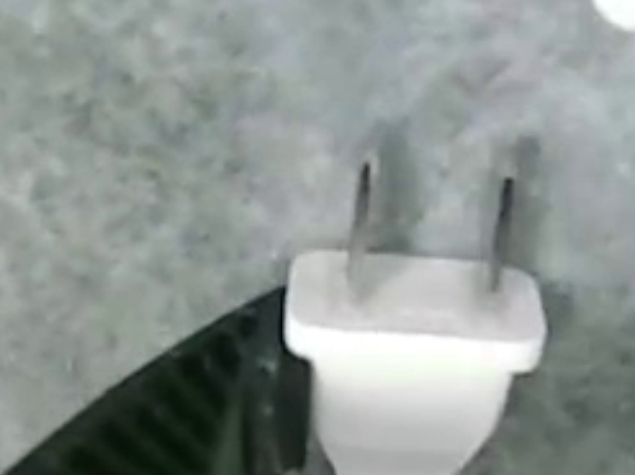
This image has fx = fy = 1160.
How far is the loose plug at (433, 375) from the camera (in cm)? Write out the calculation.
True size ~ 2.2 cm
Opposite edges: (311, 397), (539, 357)
Size in pixels = sqrt((539 - 311)**2 + (397 - 357)**2) = 231 px
Depth = focal length * true size / size in pixels = 1160 * 2.2 / 231 = 11.0 cm
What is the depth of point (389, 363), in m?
0.108
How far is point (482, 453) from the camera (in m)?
0.128
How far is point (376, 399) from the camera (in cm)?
11.0
